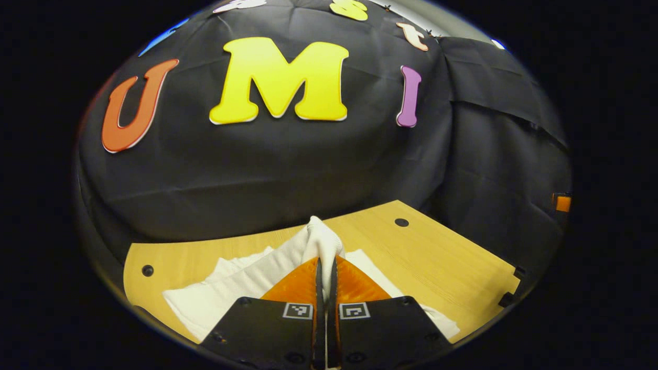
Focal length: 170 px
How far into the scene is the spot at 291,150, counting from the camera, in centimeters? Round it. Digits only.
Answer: 38
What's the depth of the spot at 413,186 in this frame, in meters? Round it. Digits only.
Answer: 0.70
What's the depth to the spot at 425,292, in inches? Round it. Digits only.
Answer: 9
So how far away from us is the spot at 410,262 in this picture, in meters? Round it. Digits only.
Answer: 0.32
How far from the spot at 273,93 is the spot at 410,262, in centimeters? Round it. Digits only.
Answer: 54
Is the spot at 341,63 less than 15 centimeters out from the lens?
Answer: nope
